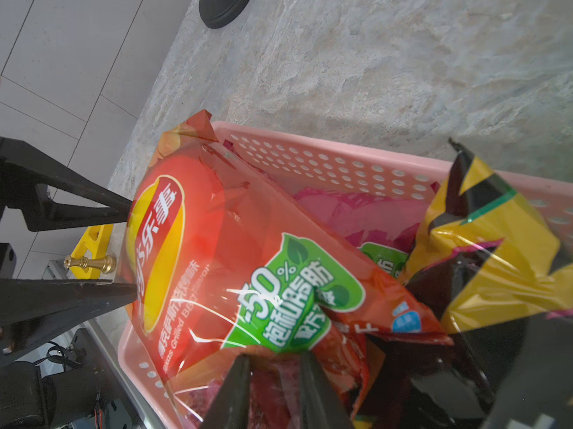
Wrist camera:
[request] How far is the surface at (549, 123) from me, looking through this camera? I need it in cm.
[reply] 20.4 centimetres.
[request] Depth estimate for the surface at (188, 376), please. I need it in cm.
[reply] 9.6 centimetres.
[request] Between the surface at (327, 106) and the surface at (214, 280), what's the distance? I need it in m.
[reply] 0.267 metres.
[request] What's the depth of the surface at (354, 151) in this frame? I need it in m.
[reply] 0.177 metres.
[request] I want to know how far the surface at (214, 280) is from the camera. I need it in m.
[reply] 0.093 metres.
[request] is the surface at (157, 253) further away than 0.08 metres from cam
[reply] Yes.
